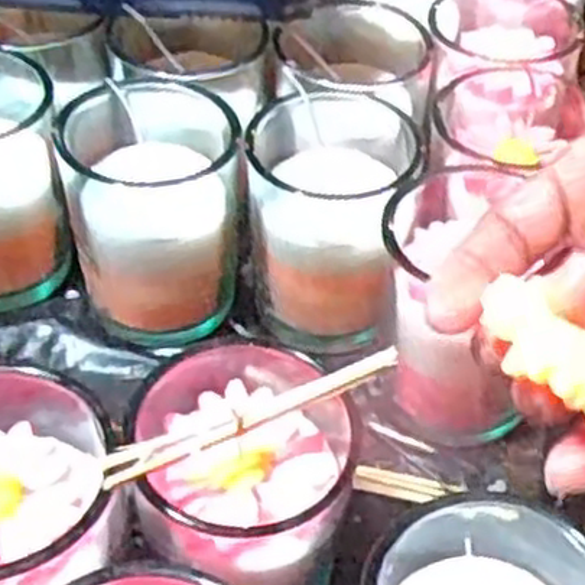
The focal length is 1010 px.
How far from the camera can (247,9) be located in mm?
442

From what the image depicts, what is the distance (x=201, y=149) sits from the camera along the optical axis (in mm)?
455

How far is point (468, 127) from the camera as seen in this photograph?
45.0 cm

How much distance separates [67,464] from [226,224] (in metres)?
0.142

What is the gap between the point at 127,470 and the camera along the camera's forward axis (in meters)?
0.292

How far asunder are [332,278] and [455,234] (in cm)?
5.6

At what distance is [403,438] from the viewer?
0.414 meters

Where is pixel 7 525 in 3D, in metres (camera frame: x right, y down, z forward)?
(-0.085, 0.070, 0.302)

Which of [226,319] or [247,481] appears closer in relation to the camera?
[247,481]

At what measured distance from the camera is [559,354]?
0.265 metres

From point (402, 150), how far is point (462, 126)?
0.029 metres

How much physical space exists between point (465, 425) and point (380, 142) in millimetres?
136

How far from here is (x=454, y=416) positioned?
16.30 inches

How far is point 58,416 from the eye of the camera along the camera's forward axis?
1.124 ft

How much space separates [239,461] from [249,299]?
17.5cm

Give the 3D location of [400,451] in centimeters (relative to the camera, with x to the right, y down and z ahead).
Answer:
(4.5, 6.6, 41.1)

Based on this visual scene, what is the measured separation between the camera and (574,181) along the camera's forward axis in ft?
1.002

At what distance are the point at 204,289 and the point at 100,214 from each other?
0.179 feet

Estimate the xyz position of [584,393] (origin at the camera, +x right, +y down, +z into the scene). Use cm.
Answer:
(7.6, 2.6, 25.8)
